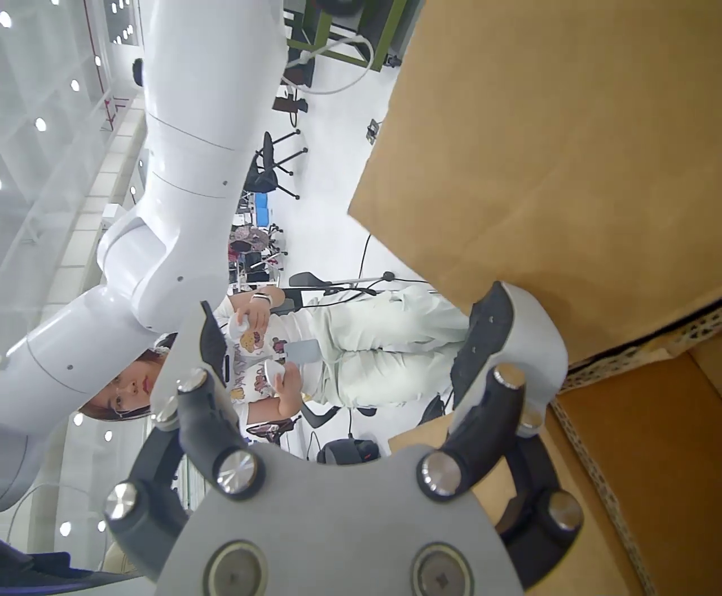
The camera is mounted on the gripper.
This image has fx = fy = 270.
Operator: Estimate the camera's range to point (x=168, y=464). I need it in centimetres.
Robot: 7.0 cm.
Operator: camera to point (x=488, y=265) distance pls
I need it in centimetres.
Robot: 12.1 cm.
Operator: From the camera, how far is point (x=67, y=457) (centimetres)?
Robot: 325.7 cm.
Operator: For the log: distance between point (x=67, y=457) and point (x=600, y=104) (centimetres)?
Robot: 554.4 cm.
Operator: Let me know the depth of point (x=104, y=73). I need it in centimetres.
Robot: 448.6 cm.
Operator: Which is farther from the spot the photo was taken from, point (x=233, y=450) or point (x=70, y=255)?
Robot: Point (x=70, y=255).
